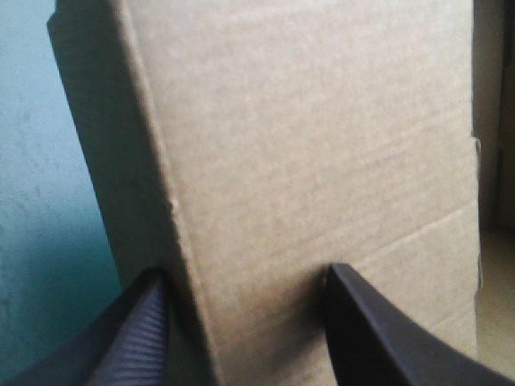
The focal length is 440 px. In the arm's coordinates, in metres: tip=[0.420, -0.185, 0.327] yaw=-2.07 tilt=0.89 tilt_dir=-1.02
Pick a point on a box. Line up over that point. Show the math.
Box: at (273, 136)
Spot straight below the gripper: (250, 297)
Offset right in the picture ≈ -0.010 m, after correcting for the viewing angle (in raw pixels, the point is right of the landing spot)
Offset up in the picture ≈ 0.035 m
Picture right, in the arm's axes = (cos(yaw), sin(yaw)) = (cos(-2.07), sin(-2.07)) = (-0.479, -0.878)
Picture up, in the arm's axes = (-sin(yaw), cos(yaw)) = (0.878, -0.479)
Move = offset right × picture right + offset up × picture up = -0.010 × (-0.479, -0.878) + 0.035 × (0.878, -0.479) = (0.036, -0.008) m
Target = tip + move = (0.420, -0.185) + (0.036, -0.008) = (0.456, -0.193) m
Distance to move = √(0.036² + (-0.008)²) = 0.037 m
Lined up before the move (within 0.02 m)? 0.037 ≥ 0.02, so no
